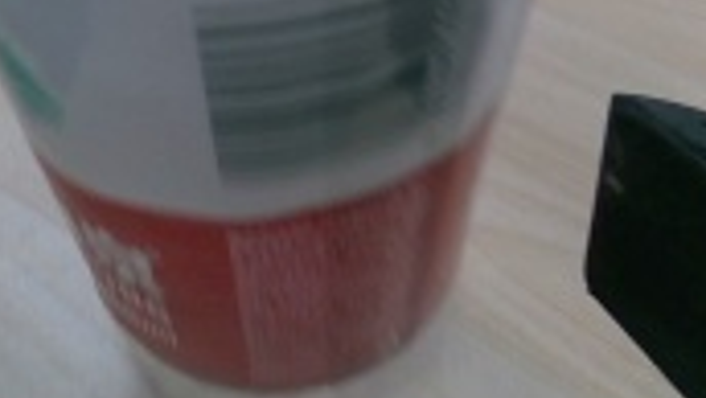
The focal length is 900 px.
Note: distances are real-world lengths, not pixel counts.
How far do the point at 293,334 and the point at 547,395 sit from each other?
0.234 ft

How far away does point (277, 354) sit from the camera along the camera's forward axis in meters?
0.13

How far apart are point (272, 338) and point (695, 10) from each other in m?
0.15

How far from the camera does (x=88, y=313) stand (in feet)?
0.58

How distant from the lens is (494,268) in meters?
0.19

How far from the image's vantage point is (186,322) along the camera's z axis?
0.395 ft

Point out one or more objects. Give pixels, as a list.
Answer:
- bottle (244, 34)

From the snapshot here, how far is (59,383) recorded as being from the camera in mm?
170

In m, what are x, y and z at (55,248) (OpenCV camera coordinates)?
(-0.063, 0.011, 0.184)

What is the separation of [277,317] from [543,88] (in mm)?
117

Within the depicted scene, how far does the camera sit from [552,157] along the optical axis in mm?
204

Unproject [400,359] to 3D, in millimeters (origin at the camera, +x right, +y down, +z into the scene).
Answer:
(8, 30, 179)

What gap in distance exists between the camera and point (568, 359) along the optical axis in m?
0.18

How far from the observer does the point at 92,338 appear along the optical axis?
0.17 m
